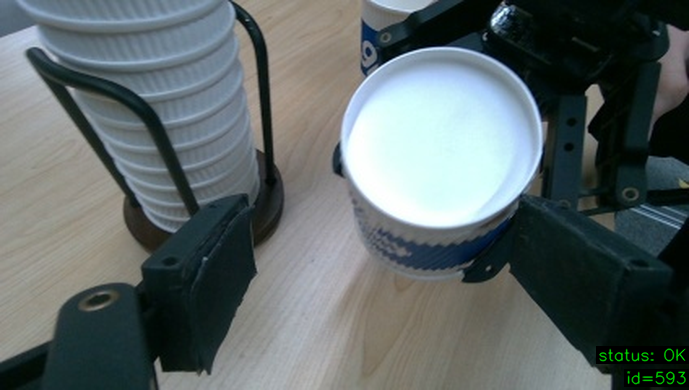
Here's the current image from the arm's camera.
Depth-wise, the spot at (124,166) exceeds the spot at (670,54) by forty-eight millimetres.
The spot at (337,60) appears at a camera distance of three hundred ninety-one millimetres.
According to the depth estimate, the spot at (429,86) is one hundred seven millimetres from the camera.
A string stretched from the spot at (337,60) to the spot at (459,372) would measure three hundred twenty-four millimetres.
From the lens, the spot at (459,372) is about one hundred ninety-six millimetres away.
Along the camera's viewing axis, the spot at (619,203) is one hundred twenty-five millimetres out.
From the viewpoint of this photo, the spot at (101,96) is one hundred thirty-four millimetres away.
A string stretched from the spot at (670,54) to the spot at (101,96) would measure two hundred twenty-three millimetres.
